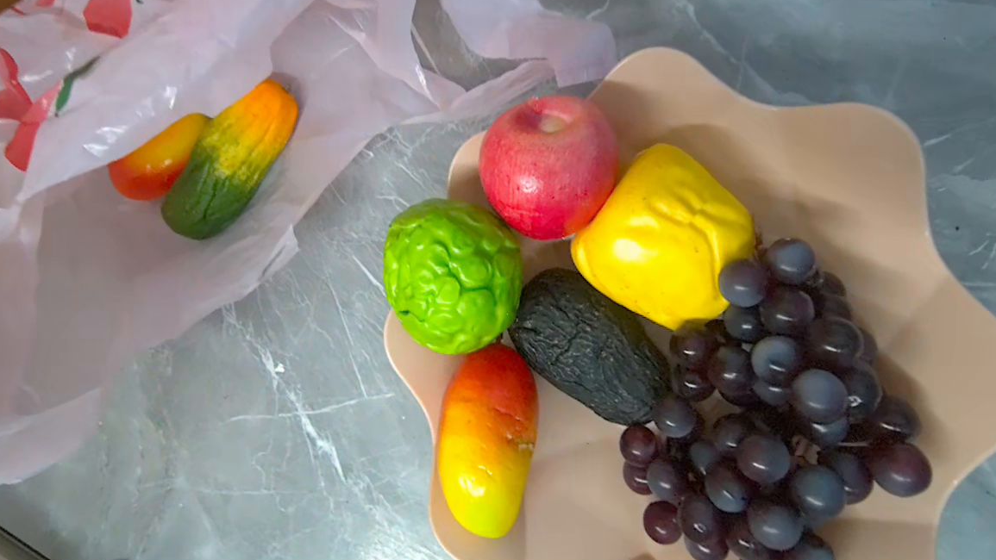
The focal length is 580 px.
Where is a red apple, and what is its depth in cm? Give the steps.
Position in the image: (548, 145)
Opposite edges: (479, 168), (617, 168)
Size in the image = 617 - 479 = 138 px
Physical size ~ 5.9 cm
Depth = focal length * physical size / size in the image = 580 * 5.9 / 138 = 24.8 cm
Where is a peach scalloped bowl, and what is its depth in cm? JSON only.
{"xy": [823, 166], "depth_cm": 24.8}
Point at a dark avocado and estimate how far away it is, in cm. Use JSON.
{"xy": [582, 343], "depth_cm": 27.4}
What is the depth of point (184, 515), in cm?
42.6
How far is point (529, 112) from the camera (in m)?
0.26
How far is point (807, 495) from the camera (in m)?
0.21
